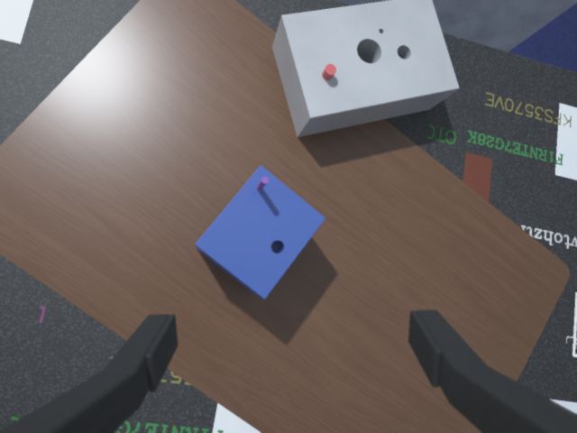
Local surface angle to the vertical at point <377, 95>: 90°
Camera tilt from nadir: 13°
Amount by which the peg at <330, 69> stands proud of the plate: 1.1 cm
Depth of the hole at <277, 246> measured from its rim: 1.4 cm
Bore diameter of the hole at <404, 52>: 1.4 cm
